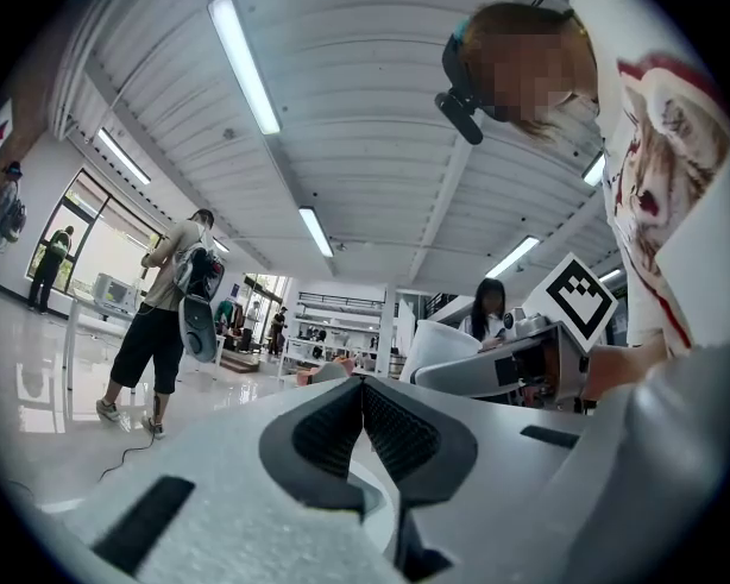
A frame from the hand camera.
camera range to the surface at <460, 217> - 91.7 inches
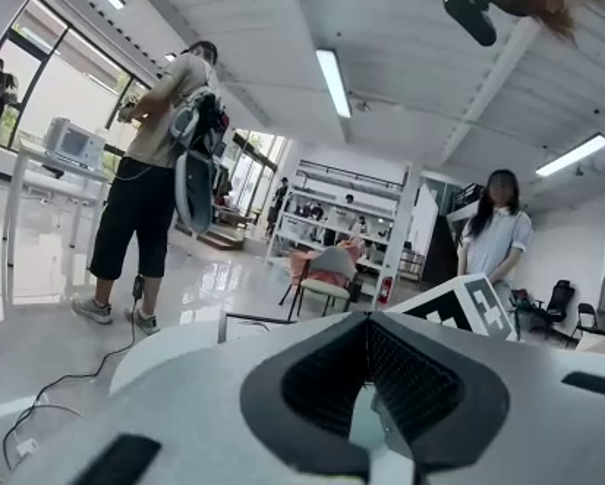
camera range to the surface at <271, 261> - 148.7 inches
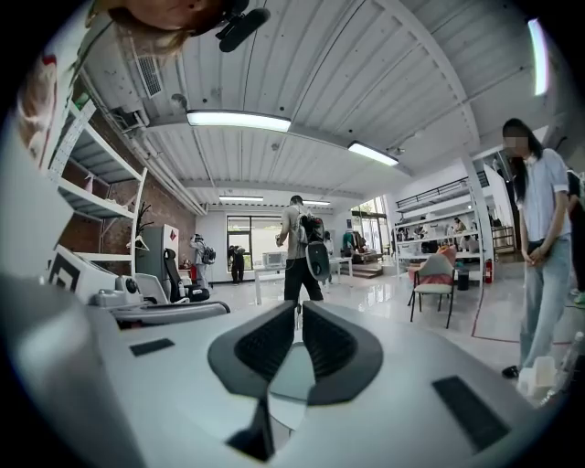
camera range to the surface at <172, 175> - 79.5 inches
